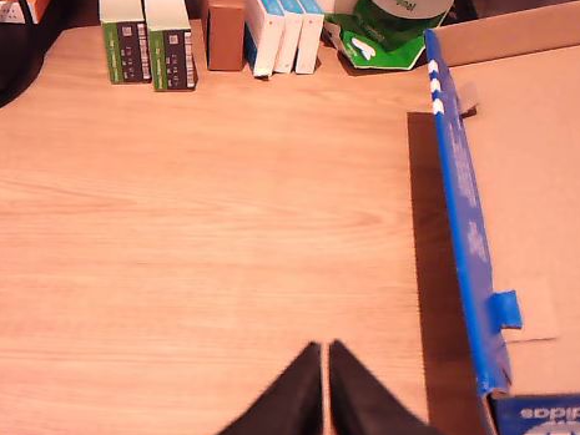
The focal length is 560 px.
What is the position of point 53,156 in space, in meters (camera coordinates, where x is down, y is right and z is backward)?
(-0.040, -0.154, -0.377)

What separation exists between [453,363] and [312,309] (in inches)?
2.89

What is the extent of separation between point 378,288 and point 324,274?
3.0cm

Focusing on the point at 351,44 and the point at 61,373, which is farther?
the point at 351,44

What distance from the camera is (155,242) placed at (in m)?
0.319

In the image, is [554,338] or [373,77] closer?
[554,338]

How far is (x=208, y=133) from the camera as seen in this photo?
0.413 metres

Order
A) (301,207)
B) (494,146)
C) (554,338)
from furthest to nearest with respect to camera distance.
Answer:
(301,207)
(494,146)
(554,338)

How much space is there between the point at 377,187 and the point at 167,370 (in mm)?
187

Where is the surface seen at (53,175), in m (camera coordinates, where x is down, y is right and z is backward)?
(-0.026, -0.148, -0.361)

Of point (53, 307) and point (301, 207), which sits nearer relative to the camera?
point (53, 307)

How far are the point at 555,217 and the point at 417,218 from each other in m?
0.108

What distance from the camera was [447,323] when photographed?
0.929ft

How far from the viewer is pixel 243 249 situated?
1.043 feet

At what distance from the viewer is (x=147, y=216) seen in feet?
1.101

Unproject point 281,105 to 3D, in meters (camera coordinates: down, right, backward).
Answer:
(-0.089, -0.007, -0.453)

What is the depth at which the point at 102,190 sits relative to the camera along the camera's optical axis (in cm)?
35.3

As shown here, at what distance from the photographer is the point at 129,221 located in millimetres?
332

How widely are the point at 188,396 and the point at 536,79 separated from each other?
266mm

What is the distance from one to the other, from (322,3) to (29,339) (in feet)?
1.481

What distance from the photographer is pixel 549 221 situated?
0.248 metres

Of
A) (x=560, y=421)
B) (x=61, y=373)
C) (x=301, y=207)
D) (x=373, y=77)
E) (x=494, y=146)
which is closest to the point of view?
(x=560, y=421)

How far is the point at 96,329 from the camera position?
0.883 feet
